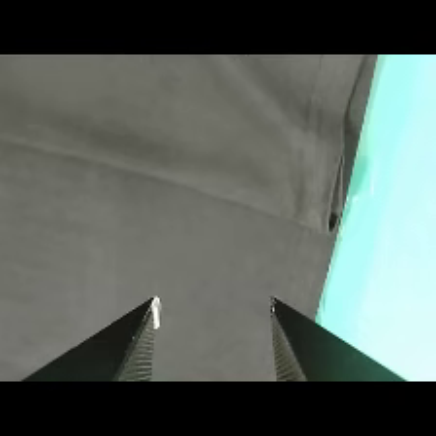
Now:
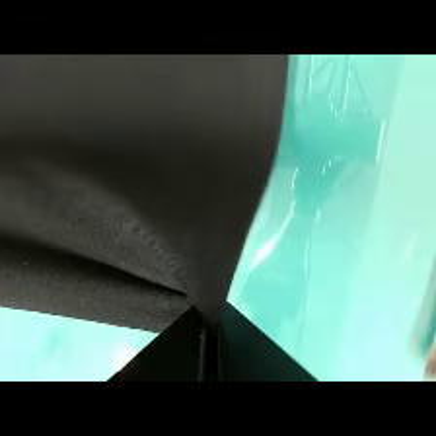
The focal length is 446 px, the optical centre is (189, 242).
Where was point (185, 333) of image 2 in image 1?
on the gripper
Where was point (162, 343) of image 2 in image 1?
on the gripper
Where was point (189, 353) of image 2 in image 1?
on the gripper
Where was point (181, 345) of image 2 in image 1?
on the gripper
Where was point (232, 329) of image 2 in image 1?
on the gripper
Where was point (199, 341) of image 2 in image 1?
on the gripper
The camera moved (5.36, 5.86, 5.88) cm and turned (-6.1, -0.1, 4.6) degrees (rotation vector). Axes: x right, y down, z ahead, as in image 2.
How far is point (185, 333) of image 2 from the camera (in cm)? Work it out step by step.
In image 1: it moves with the camera, so can't triangulate
Depth by eye ~ 13.3 cm
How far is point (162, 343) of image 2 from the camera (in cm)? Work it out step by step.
In image 1: it moves with the camera, so can't triangulate
Depth by eye ~ 12.6 cm
